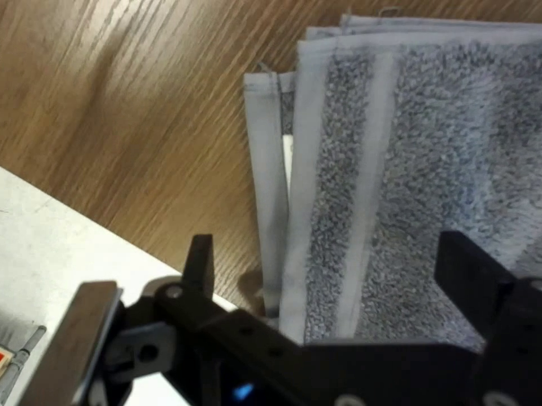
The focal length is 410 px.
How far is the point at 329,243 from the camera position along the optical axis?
0.605 ft

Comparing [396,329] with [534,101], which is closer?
[534,101]

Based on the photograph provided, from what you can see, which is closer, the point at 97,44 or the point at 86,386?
the point at 86,386

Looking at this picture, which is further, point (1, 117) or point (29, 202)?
point (29, 202)

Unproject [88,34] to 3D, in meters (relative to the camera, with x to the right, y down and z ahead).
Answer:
(-0.077, -0.071, 0.173)

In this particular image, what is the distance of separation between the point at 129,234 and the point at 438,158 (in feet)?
0.496

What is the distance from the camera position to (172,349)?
0.114 metres

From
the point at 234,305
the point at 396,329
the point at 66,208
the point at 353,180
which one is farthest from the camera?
the point at 66,208

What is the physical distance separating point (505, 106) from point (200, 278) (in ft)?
0.406

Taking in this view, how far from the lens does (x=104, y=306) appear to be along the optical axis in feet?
0.340

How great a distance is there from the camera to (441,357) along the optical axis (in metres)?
0.092

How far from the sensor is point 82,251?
1.010m

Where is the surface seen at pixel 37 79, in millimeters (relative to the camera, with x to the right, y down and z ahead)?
(-104, -55, 182)

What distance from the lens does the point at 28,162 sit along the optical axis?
200 mm

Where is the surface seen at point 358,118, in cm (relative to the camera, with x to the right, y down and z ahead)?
(3.4, -3.3, 16.3)

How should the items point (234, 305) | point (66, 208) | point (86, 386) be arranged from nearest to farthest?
point (86, 386)
point (234, 305)
point (66, 208)

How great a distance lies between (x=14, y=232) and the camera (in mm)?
1006

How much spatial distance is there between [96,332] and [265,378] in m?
0.043

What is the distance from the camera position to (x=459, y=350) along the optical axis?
95 millimetres

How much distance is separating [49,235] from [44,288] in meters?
0.167

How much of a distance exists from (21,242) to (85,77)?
1010 millimetres

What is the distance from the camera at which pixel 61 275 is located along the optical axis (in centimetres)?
104.5

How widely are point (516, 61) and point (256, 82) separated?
0.095 metres
